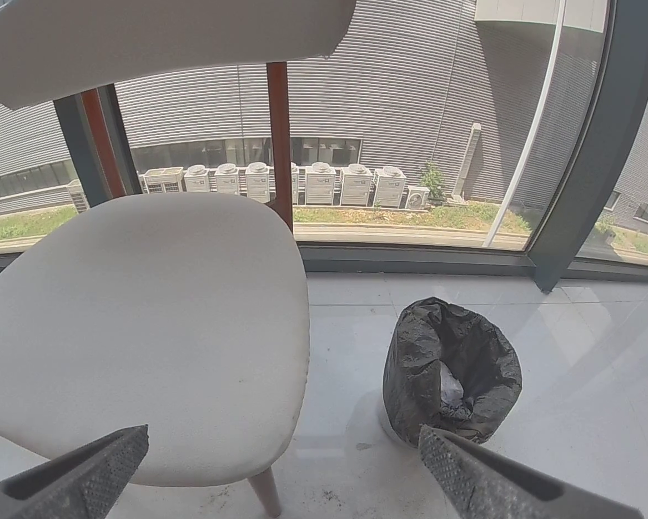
**What's the depth to the point at (x=51, y=298) in inches?**
about 8.0 inches

**Estimate the distance between the camera and the point at (x=465, y=379). (in inches)**
about 20.3 inches

**the depth at the point at (x=14, y=333) in inches?**
about 6.5 inches

**depth from camera for the point at (x=120, y=87)
(in inches)**
about 23.1 inches

**Camera distance of the point at (x=354, y=309) in inches?**
about 32.7 inches

**The point at (x=51, y=298) and the point at (x=354, y=309): distance in inches?**
about 28.7 inches

**how far away is the point at (x=280, y=229) from the camera in this shot
(in inches)**
about 13.4 inches

